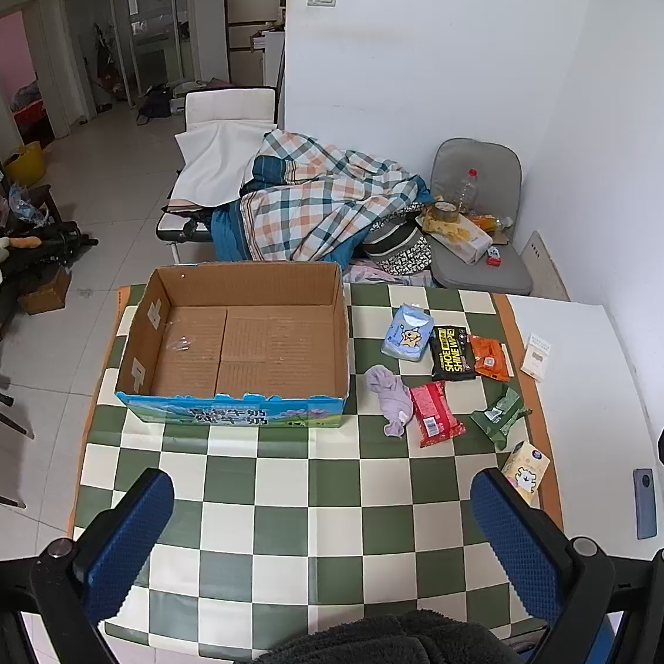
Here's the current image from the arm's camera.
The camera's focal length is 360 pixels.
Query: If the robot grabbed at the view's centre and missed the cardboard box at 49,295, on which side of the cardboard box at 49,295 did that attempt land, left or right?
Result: right
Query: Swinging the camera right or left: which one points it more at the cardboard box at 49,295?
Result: left
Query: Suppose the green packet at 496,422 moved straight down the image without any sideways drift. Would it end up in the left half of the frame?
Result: no
